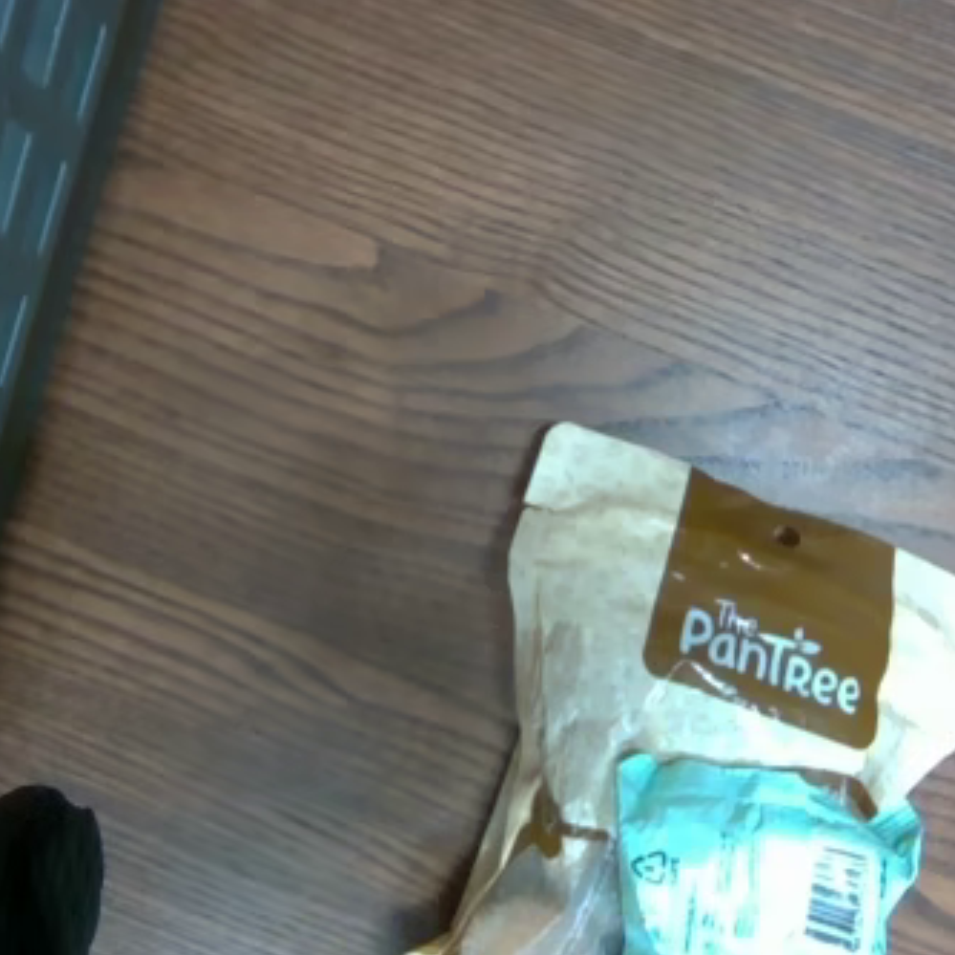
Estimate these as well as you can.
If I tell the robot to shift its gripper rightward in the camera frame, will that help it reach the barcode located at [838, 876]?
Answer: Yes
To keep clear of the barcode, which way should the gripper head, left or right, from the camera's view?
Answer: Left
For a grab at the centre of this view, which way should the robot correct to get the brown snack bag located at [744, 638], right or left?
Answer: Right
